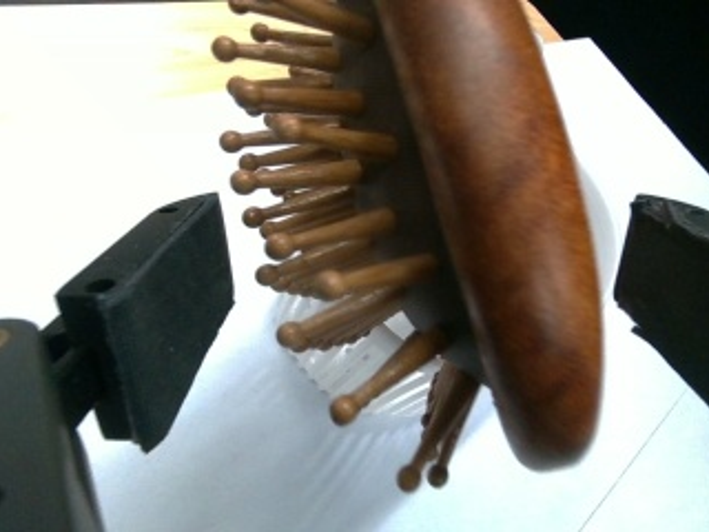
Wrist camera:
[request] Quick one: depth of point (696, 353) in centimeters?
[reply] about 7.7 centimetres
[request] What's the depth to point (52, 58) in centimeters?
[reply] about 27.0 centimetres
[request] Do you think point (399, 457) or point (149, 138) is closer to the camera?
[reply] point (399, 457)
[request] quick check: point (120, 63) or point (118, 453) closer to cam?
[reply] point (118, 453)
